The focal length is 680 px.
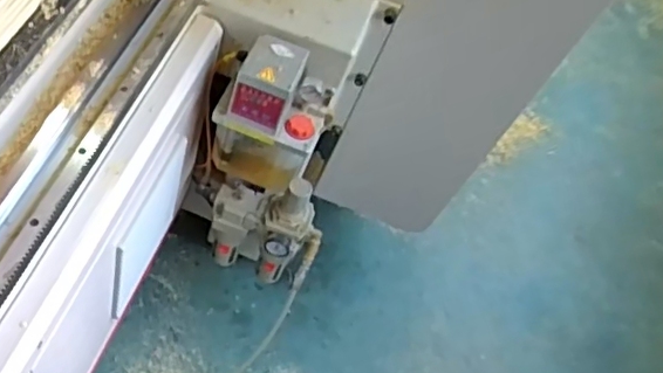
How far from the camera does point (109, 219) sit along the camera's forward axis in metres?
0.906

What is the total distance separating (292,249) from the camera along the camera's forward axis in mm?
1444

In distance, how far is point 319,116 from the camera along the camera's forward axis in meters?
1.216

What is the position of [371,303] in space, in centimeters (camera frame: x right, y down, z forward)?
(8.8, 30.5, 180.8)

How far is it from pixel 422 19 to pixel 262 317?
0.772 metres

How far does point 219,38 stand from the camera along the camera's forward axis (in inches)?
45.95

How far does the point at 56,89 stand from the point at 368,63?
0.642 meters

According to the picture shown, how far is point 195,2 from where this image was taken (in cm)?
109.5

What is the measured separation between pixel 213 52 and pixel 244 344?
29.97 inches

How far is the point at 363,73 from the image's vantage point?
4.537 ft

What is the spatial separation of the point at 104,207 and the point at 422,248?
3.670 feet

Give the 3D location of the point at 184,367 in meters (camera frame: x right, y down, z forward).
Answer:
(-0.344, 0.424, 1.530)

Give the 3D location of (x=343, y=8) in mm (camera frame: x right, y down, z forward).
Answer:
(7, -302, 1238)

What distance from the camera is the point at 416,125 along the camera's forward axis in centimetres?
172.1

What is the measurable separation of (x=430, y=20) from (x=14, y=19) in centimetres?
95.2

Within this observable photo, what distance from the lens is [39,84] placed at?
2.961 ft

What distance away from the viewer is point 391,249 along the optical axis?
1912mm

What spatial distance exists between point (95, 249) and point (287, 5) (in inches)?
21.65
